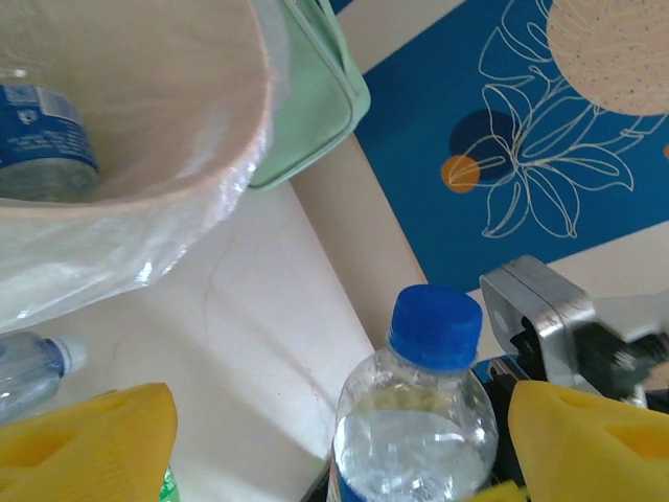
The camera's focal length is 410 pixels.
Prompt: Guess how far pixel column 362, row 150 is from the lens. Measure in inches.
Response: 28.9 inches.

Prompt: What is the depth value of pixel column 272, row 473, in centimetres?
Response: 47.2 centimetres.

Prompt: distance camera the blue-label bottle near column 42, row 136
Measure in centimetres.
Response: 21.8 centimetres.

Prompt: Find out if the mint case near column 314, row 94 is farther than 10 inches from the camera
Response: Yes.

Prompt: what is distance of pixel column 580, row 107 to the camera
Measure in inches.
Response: 22.6 inches.

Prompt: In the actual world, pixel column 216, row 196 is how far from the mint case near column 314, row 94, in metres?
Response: 0.402 metres.

